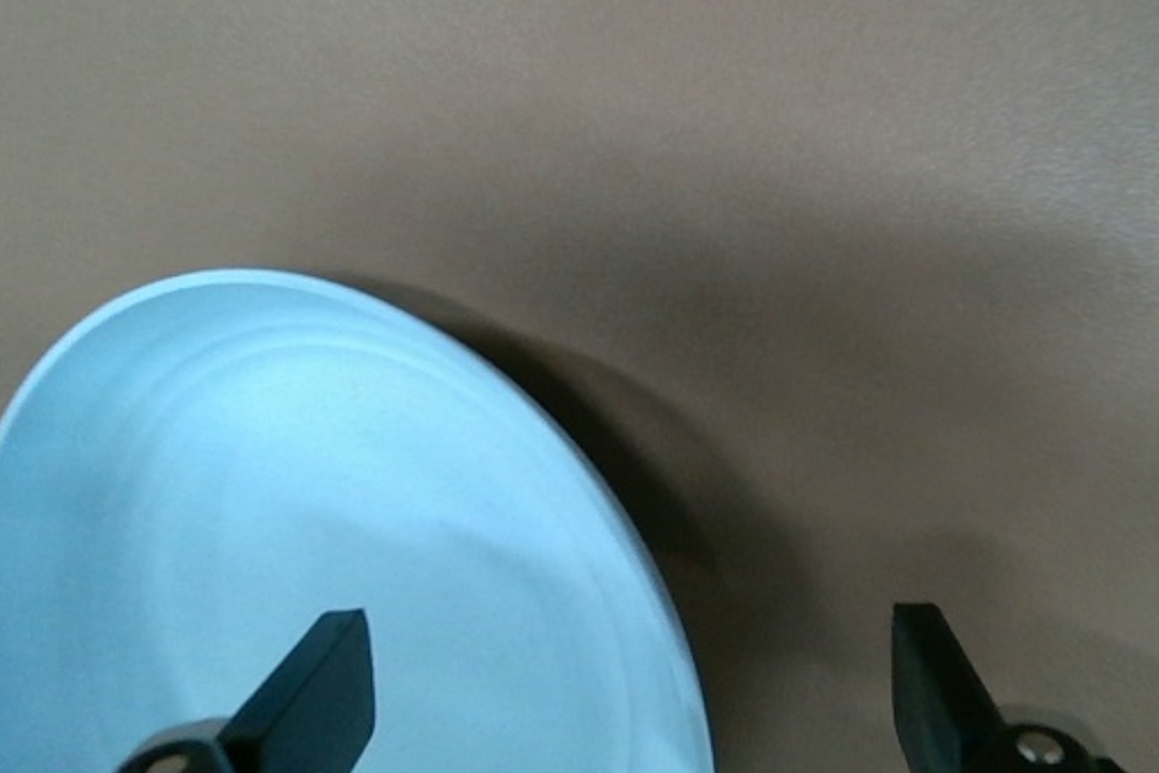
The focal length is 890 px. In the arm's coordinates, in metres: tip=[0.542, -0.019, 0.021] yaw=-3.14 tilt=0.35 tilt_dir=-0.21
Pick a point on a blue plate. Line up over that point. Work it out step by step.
Blue plate: at (245, 451)
Spot straight below the gripper: (658, 597)
Error right in the picture ≈ -0.114 m
Error up in the picture ≈ 0.020 m
Picture right, in the arm's axes = (cos(yaw), sin(yaw)) = (cos(-3.14), sin(-3.14)) = (-1.000, -0.002)
Picture up, in the arm's axes = (-sin(yaw), cos(yaw)) = (0.002, -1.000)
Move = error right * picture right + error up * picture up = -0.114 * (-1.000, -0.002) + 0.020 * (0.002, -1.000) = (0.114, -0.020) m
Target = tip + move = (0.542, -0.019) + (0.114, -0.020) = (0.656, -0.039) m
Length of the move = sqrt(0.114^2 + (-0.020)^2) = 0.116 m
Already lined up (within 0.02 m)? 0.116 >= 0.02, so no
